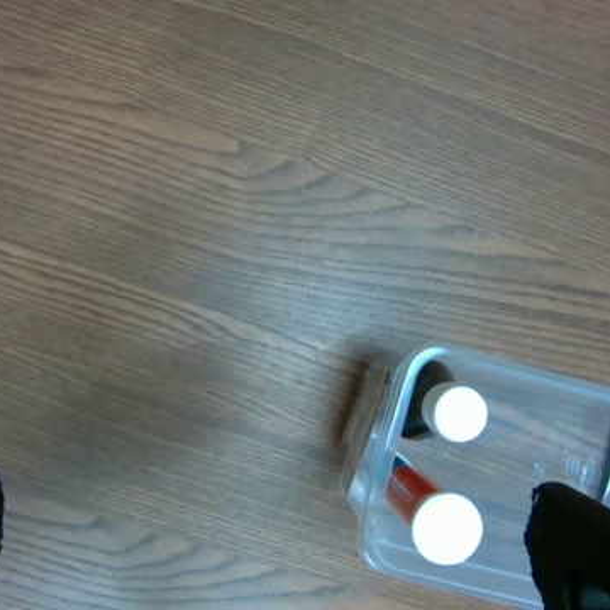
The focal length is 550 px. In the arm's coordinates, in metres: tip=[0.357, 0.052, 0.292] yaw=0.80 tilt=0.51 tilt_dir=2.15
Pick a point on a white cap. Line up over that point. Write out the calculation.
White cap: at (448, 522)
Where the gripper would land: (210, 370)
Offset right in the image ≈ 0.111 m
Offset up in the image ≈ -0.064 m
Image right, in the arm's axes = (cos(yaw), sin(yaw)) = (cos(0.80), sin(0.80)) = (0.697, 0.717)
Image up, in the arm's axes = (-sin(yaw), cos(yaw)) = (-0.717, 0.697)
Move = offset right × image right + offset up × image up = 0.111 × (0.697, 0.717) + (-0.064) × (-0.717, 0.697) = (0.123, 0.035) m
New position = tip + move = (0.357, 0.052) + (0.123, 0.035) = (0.480, 0.087) m
Distance to move = √(0.123² + 0.035²) = 0.128 m
Lined up before the move (within 0.02 m)? 0.128 ≥ 0.02, so no
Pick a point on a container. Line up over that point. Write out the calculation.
Container: at (560, 417)
Where the gripper would land: (210, 370)
Offset right in the image ≈ 0.267 m
Offset up in the image ≈ -0.038 m
Image right, in the arm's axes = (cos(yaw), sin(yaw)) = (cos(0.80), sin(0.80)) = (0.697, 0.717)
Image up, in the arm's axes = (-sin(yaw), cos(yaw)) = (-0.717, 0.697)
Move = offset right × image right + offset up × image up = 0.267 × (0.697, 0.717) + (-0.038) × (-0.717, 0.697) = (0.213, 0.165) m
New position = tip + move = (0.357, 0.052) + (0.213, 0.165) = (0.570, 0.217) m
Distance to move = √(0.213² + 0.165²) = 0.269 m
Lined up before the move (within 0.02 m)? 0.269 ≥ 0.02, so no
